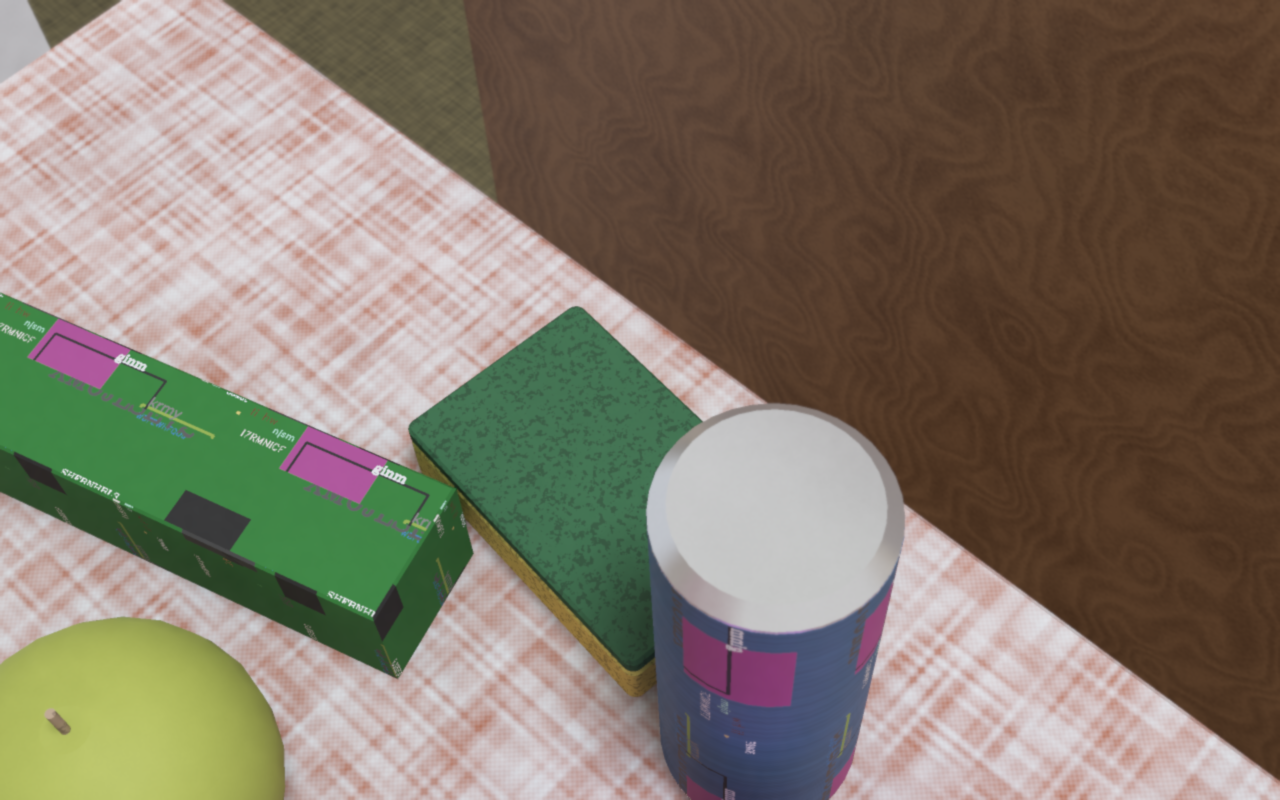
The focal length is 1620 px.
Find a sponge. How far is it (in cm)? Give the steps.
Pixel: (565, 478)
Edge pixels: (514, 570), (689, 408)
Size in pixels = sqrt((689 - 514)**2 + (570 - 408)**2) = 238 px
Real size ~ 6.9 cm
Depth = focal length * real size / size in pixels = 1620 * 6.9 / 238 = 47.0 cm
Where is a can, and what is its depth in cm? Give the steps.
Pixel: (769, 599)
Edge pixels: (652, 601), (889, 601)
Size in pixels = 889 - 652 = 237 px
Real size ~ 5.0 cm
Depth = focal length * real size / size in pixels = 1620 * 5.0 / 237 = 34.2 cm
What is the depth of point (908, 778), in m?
0.435
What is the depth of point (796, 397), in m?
0.805
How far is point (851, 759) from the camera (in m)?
0.424
